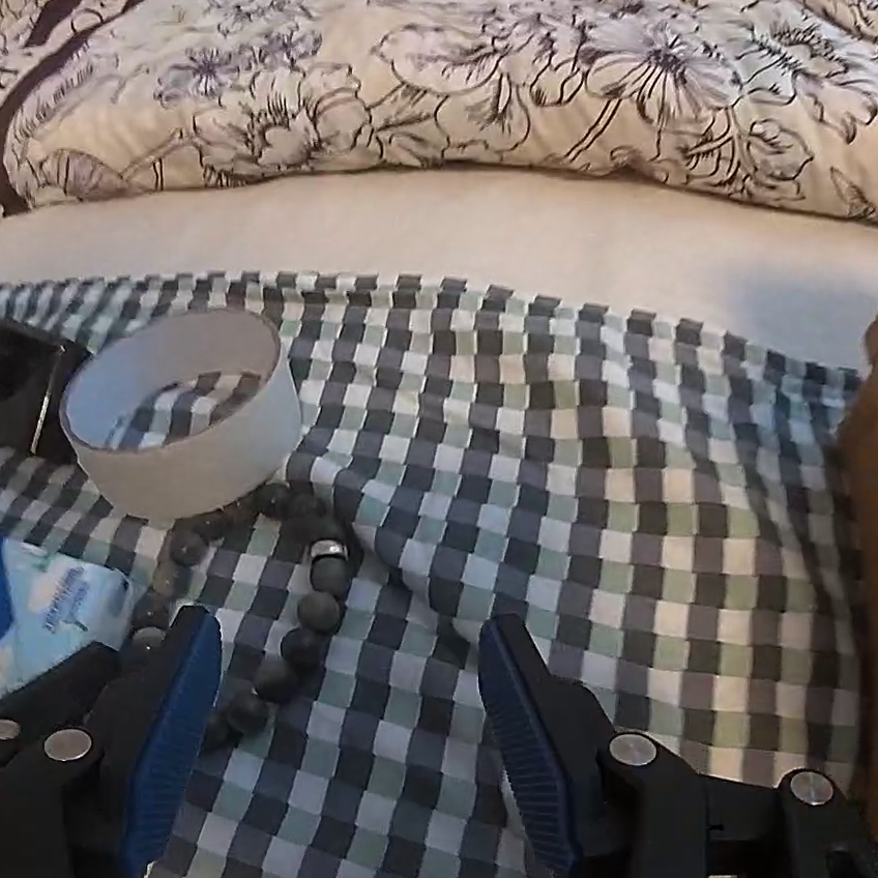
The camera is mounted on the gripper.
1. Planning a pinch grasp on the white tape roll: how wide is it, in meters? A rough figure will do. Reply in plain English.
Close to 0.07 metres.
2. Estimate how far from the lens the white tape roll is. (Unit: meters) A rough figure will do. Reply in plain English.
Estimated at 0.19 metres.
